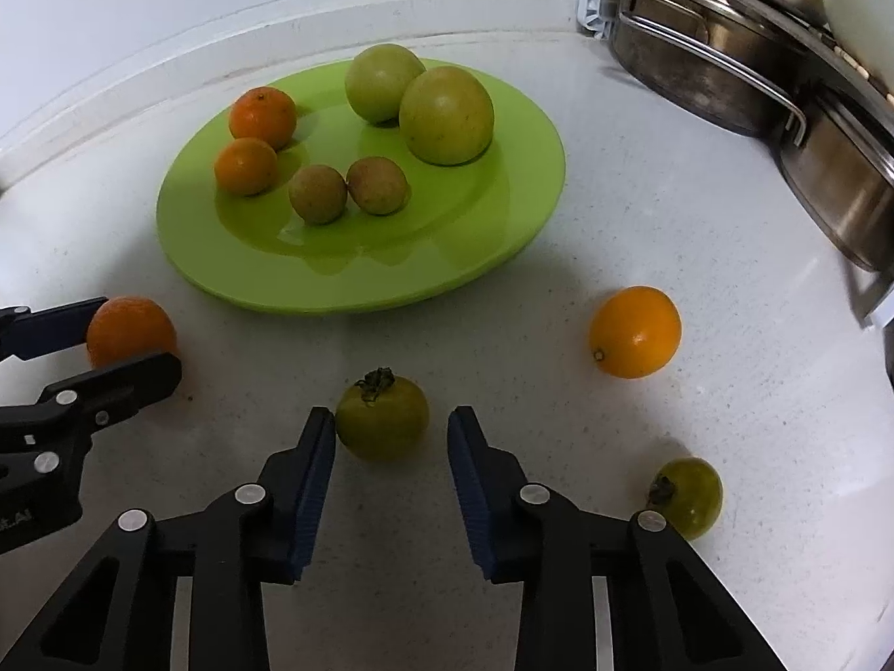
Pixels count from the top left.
The z-distance from the camera to the orange seen at [634, 332] is 119 millimetres.
To grasp the green tomato seen at [383, 415], the gripper must open about 27 millimetres.
Looking at the green tomato seen at [383, 415] and the lime green plate seen at [467, 217], the one further back is the lime green plate.
The green tomato seen at [383, 415] and the lime green plate seen at [467, 217] sit about 98 millimetres from each other.
